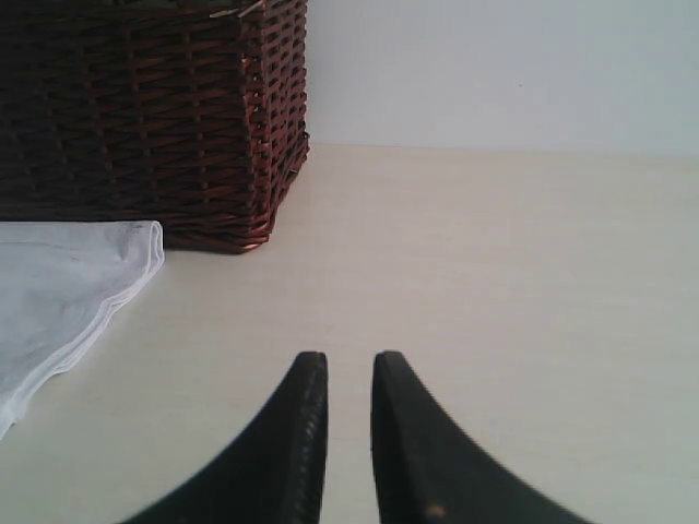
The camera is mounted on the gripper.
the point at (x=56, y=258) distance from lens (centimetres)	45.4
range the point at (x=376, y=266) to the point at (x=433, y=75) (centimetres)	27.5
3D dist the point at (x=547, y=381) to the point at (x=676, y=39) (centimetres)	42.1
depth at the point at (x=190, y=275) (centimetres)	44.0
farthest of the point at (x=433, y=75) and the point at (x=547, y=381)	point at (x=433, y=75)
range to the point at (x=376, y=266) (centimetres)	45.5
farther from lens, the point at (x=92, y=333) or the point at (x=676, y=39)	point at (x=676, y=39)
